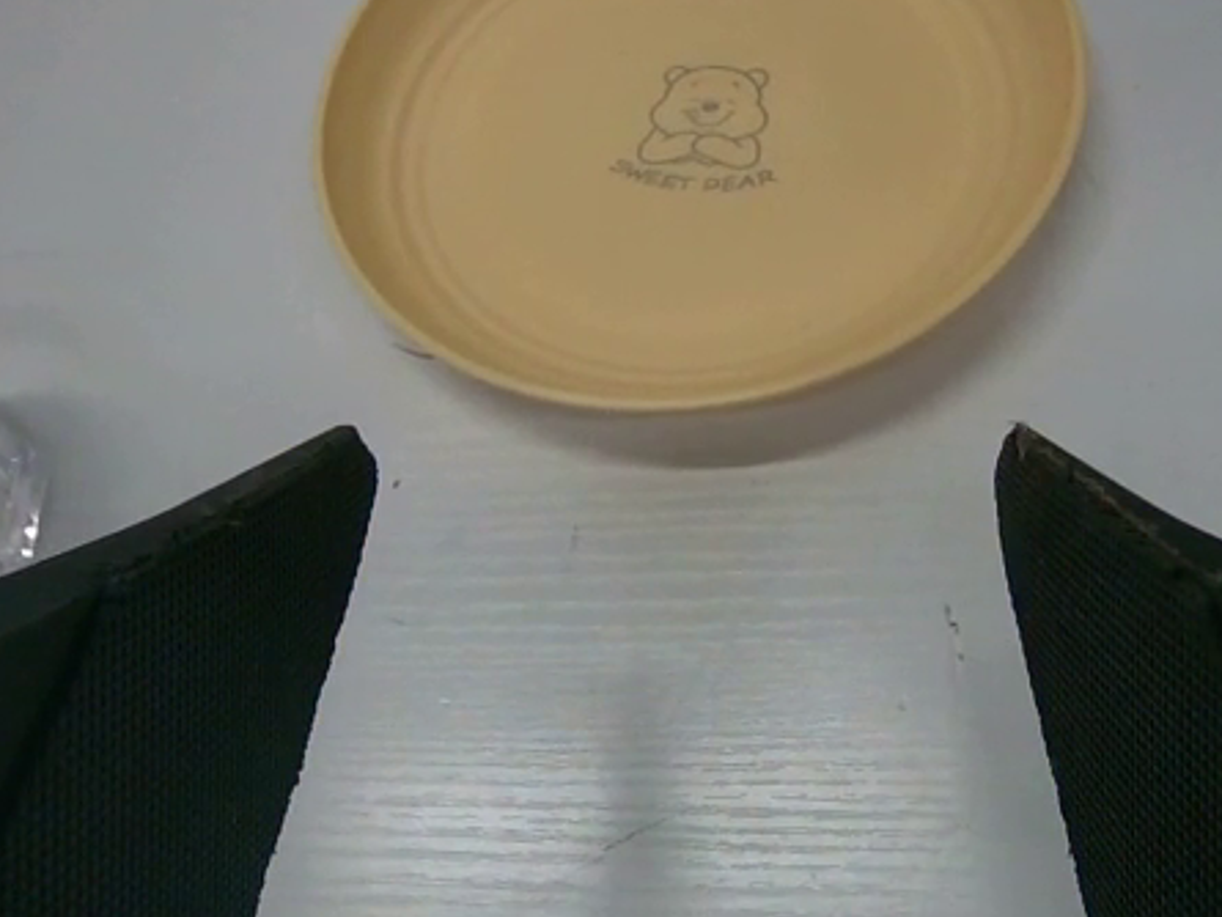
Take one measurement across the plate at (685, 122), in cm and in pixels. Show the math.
Physical span ≈ 19.4 cm
Edge pixels: (322, 113), (1083, 113)
Apparent span = 1083 - 322 = 761 px
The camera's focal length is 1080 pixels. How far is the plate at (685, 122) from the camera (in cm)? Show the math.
Distance = focal length × physical span / apparent span = 1080 × 19.4 / 761 = 27.5 cm
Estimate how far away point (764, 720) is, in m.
0.22
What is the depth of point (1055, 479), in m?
0.12
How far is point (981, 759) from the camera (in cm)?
20.9
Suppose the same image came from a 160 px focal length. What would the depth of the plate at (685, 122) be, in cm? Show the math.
Distance = focal length × physical span / apparent span = 160 × 19.4 / 761 = 4.1 cm
